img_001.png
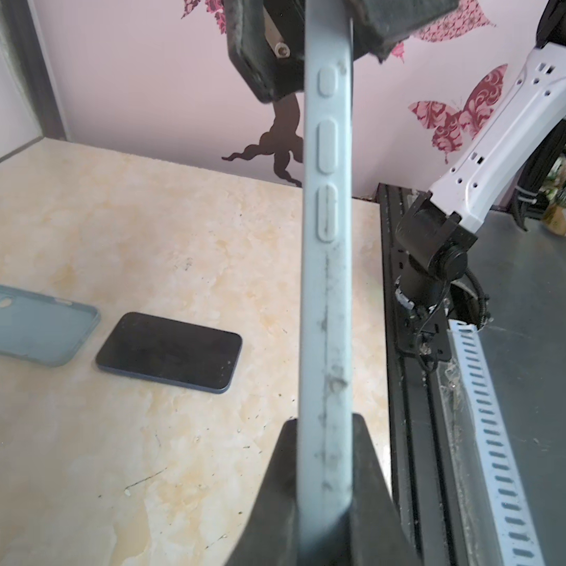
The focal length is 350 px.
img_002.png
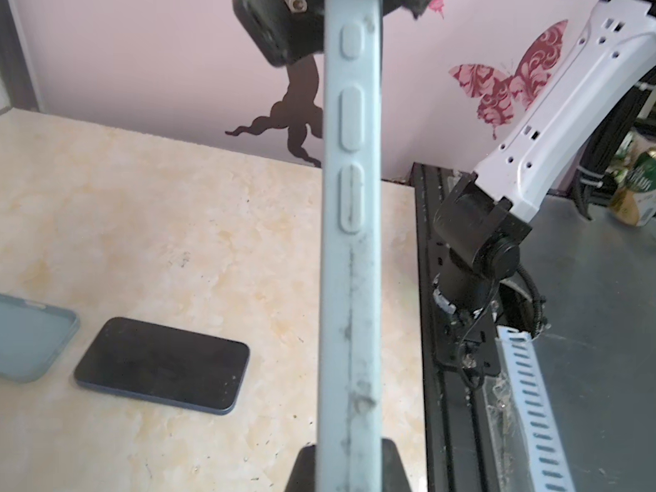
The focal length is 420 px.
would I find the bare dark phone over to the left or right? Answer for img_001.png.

Left

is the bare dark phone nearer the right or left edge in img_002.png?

Left

